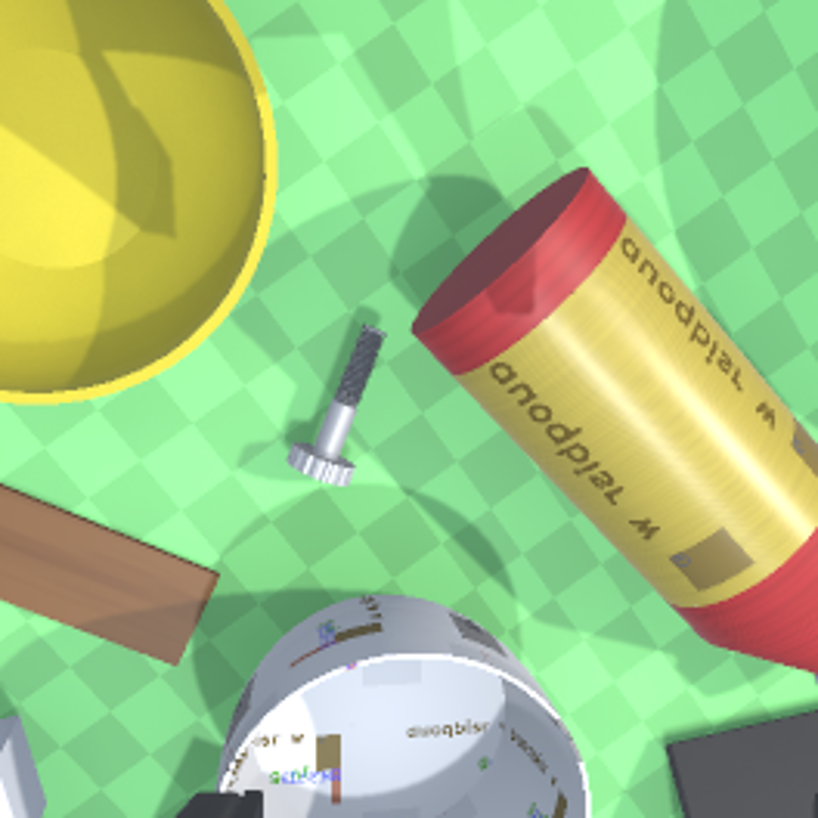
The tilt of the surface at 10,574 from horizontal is 0 deg.
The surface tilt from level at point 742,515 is 4 deg.
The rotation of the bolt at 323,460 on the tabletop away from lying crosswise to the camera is 68 deg.
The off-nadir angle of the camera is 12 deg.
